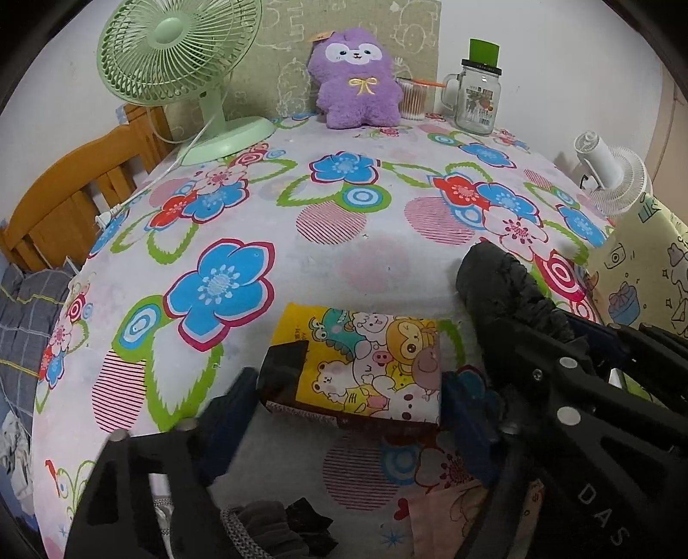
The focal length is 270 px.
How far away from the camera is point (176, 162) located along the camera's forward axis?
0.299 metres

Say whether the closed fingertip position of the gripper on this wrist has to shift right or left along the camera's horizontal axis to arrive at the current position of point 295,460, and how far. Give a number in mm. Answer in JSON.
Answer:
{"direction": "left", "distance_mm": 23}

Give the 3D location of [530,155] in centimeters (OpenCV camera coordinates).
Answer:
(32.4, -25.6, 33.1)

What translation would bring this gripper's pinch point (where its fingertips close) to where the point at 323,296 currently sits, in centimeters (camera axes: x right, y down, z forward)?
(-1.4, -3.7, 2.4)

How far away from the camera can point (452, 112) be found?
395 millimetres

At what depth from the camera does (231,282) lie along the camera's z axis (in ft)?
0.537

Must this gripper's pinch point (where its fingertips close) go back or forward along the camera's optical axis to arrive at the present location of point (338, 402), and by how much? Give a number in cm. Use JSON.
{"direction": "back", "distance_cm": 3.5}

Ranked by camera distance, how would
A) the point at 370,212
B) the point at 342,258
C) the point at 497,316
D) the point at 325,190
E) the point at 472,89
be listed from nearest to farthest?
the point at 497,316, the point at 342,258, the point at 370,212, the point at 325,190, the point at 472,89

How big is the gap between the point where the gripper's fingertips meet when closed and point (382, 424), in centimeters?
4.1

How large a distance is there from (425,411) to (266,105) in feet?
1.831

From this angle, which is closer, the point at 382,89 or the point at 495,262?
the point at 495,262

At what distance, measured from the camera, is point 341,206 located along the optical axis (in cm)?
21.0

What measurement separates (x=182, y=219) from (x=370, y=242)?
0.183m

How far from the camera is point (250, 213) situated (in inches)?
8.28

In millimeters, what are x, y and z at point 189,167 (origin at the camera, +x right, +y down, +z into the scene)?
(-229, -194, 300)

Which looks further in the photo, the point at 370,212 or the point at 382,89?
the point at 382,89

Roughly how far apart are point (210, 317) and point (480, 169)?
320 millimetres

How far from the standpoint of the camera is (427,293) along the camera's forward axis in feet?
0.506

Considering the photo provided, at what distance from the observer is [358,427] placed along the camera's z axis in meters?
0.102

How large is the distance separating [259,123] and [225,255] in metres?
0.303

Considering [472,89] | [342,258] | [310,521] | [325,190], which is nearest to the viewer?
[310,521]

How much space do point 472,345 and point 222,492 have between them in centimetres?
14.8

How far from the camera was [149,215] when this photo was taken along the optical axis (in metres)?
0.229

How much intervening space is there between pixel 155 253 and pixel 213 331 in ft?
0.389

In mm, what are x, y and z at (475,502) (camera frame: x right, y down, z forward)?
(54, 85, 77)

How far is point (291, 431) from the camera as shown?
0.360 feet

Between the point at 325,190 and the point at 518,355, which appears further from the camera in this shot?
the point at 325,190
